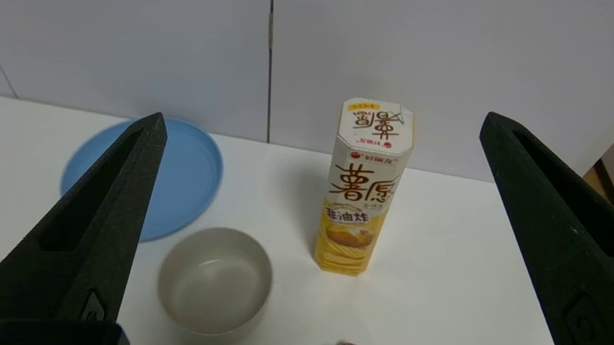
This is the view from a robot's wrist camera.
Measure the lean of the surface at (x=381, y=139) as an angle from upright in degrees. about 83 deg
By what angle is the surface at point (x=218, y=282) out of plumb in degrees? about 86 deg
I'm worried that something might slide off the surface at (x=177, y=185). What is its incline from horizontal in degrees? about 2 deg
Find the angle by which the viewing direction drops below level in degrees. about 49 deg
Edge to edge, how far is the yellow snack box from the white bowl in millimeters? about 51 mm
